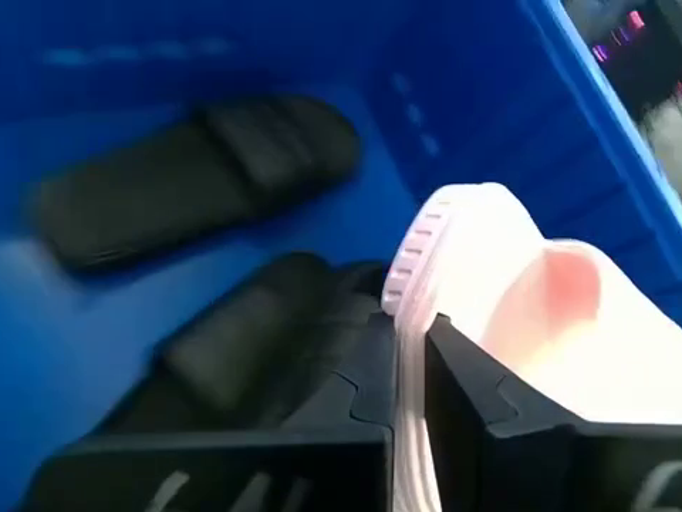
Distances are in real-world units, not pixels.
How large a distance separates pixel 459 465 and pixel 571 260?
95 mm

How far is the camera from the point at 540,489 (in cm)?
4.2

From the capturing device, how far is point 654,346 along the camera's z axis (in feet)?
0.47

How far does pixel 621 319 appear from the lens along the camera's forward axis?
0.470 feet

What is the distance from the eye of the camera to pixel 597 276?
0.14 meters

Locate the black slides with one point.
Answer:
(262,342)

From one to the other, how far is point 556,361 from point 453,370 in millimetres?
86

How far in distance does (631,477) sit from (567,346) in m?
0.12

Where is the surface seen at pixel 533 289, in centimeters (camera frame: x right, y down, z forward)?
(6.1, 1.1, 14.2)

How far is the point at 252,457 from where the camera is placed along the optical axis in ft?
0.12

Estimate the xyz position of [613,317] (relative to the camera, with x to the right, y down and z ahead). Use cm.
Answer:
(8.8, 2.0, 14.3)

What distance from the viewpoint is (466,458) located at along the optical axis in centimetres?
6.3

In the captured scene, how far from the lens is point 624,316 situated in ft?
0.47

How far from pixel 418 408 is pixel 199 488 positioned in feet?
0.20

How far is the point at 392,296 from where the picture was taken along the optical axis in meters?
0.11
